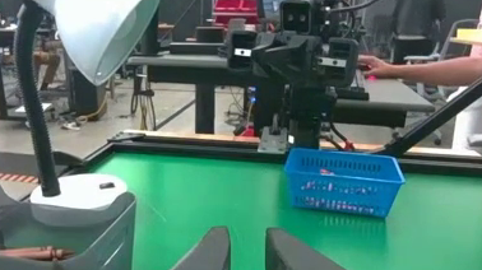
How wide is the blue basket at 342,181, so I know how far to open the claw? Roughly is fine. 6 in
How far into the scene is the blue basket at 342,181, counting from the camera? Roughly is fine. 21 in
